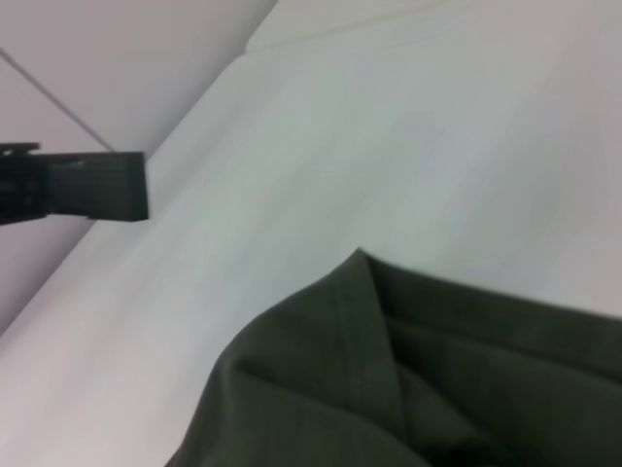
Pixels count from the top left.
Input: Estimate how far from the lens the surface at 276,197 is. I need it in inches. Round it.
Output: 18 inches
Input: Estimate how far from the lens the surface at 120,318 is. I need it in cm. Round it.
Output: 50 centimeters
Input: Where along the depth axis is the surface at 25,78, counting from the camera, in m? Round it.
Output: 0.66 meters
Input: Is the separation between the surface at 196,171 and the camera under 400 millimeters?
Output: Nope
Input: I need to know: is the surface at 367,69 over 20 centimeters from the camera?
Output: Yep
